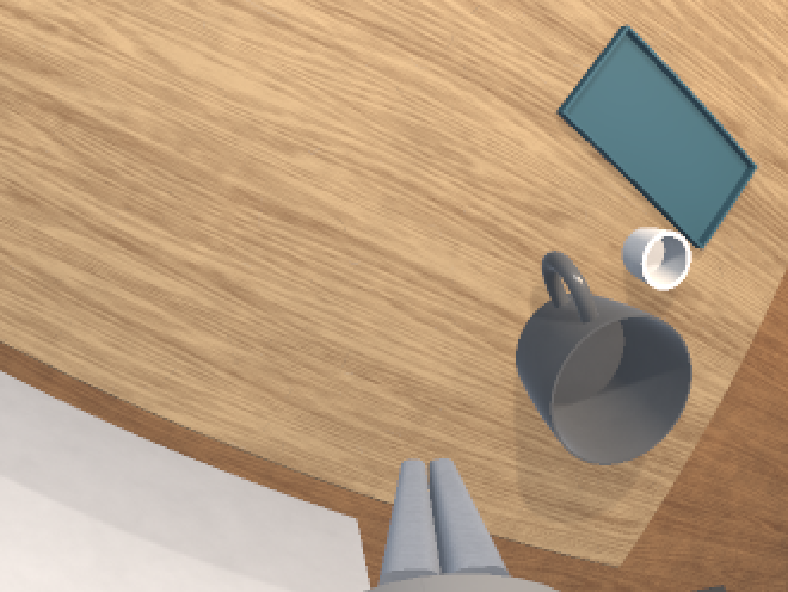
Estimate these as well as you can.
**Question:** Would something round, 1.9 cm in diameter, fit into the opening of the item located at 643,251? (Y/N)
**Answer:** Y.

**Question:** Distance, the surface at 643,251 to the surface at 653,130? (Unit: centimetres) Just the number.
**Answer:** 7.8

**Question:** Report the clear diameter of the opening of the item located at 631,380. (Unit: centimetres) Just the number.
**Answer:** 8.4

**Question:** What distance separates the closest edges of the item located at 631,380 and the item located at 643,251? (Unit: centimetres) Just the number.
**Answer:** 1.8

